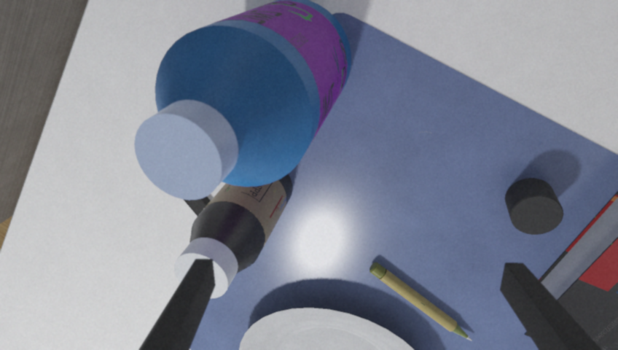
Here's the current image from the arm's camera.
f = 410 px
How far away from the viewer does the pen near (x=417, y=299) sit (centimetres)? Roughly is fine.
Approx. 30 centimetres
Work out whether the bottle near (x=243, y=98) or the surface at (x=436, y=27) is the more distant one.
The surface at (x=436, y=27)
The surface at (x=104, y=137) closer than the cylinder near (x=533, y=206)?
No
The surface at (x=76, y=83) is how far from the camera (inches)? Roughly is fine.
Approx. 11 inches
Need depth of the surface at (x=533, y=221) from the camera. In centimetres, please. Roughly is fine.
Approx. 23 centimetres
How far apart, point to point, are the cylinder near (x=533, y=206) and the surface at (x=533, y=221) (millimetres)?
Approx. 10 millimetres
